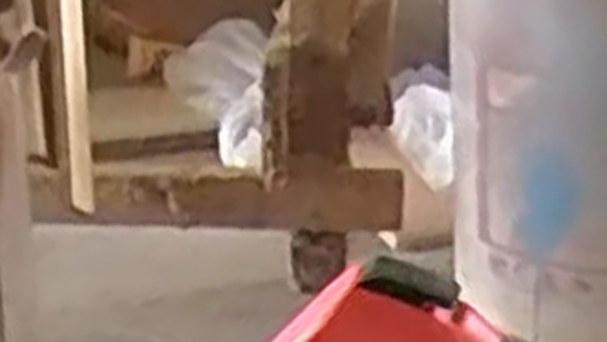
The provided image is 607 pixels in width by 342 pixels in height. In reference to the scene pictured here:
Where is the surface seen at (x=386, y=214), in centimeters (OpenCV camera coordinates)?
(6.3, 3.3, 112.5)

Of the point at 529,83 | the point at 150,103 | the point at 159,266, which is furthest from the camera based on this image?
the point at 150,103

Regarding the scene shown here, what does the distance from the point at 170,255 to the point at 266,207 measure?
10.4 cm

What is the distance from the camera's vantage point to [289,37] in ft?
3.630

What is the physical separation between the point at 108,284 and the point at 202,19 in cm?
99.2

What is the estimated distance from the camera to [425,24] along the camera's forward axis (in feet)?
5.287

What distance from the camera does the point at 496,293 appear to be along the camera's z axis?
1079mm

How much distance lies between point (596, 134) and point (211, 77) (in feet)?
2.107

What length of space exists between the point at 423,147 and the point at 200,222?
1.075 ft

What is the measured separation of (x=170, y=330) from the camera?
1.094m

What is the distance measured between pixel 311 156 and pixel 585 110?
0.829 ft

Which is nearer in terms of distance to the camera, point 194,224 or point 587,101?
point 587,101

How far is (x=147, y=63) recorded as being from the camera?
5.645 feet

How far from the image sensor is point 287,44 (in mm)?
1105

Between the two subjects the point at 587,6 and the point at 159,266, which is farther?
the point at 159,266

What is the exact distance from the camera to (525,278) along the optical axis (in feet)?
3.457

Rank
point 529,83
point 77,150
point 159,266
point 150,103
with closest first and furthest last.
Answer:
point 77,150 → point 529,83 → point 159,266 → point 150,103

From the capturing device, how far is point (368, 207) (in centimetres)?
114.9

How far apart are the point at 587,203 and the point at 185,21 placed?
116.4 cm

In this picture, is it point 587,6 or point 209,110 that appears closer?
point 587,6

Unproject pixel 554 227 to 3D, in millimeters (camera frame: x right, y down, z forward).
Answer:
(173, 39, 1024)

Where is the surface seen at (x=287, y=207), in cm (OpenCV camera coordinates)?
(-1.2, 2.8, 114.5)

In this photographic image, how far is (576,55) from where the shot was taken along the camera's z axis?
0.972m
